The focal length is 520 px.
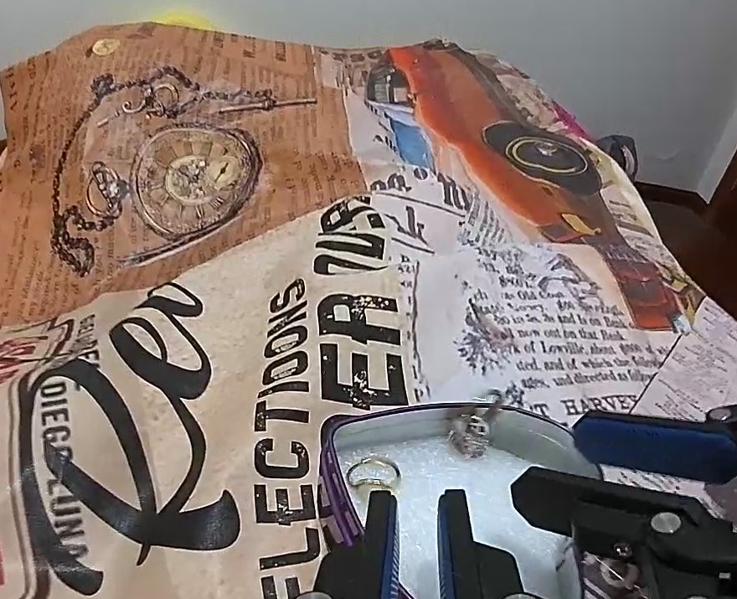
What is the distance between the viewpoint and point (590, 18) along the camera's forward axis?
4.431 ft

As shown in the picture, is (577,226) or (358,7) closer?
(577,226)

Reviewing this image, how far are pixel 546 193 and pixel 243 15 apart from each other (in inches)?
39.83

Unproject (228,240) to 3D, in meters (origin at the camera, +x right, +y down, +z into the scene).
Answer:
(-0.121, -0.053, 0.434)

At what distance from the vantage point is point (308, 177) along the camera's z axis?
450mm

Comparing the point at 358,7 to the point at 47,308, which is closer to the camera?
the point at 47,308

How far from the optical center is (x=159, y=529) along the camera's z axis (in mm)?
175

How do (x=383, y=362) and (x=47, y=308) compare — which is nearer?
(x=383, y=362)

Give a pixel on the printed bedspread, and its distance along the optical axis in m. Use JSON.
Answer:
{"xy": [171, 358], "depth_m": 0.246}

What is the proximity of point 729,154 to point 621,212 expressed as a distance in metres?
1.77

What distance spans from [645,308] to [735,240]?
198.6cm

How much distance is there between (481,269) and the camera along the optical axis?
30.4 cm

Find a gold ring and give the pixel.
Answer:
(374, 473)

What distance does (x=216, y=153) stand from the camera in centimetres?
49.0

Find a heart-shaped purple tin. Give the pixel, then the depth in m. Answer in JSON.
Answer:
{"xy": [338, 499], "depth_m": 0.153}

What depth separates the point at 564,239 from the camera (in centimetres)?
50.4

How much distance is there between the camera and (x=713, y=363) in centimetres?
27.7

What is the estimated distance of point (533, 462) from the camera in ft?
0.61

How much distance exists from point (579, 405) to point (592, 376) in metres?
0.03

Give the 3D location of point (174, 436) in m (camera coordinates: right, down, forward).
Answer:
(-0.089, 0.058, 0.216)
